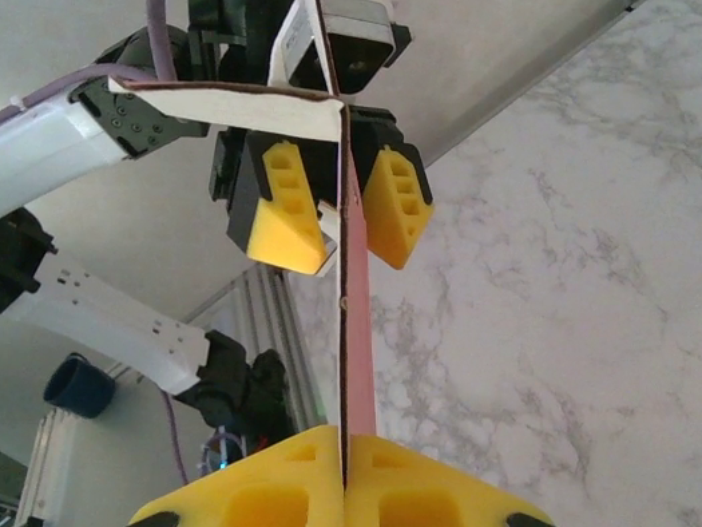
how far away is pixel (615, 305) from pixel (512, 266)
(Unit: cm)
Best guess: 12.4 cm.

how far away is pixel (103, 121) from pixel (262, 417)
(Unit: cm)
Best guess: 42.0 cm.

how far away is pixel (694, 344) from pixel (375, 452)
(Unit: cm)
Best guess: 46.5 cm.

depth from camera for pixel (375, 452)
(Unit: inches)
Somewhere near 3.2 in.

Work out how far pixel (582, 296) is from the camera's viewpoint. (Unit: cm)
53.0 cm or so.

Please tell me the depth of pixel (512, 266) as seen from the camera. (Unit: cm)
Depth: 60.1 cm.

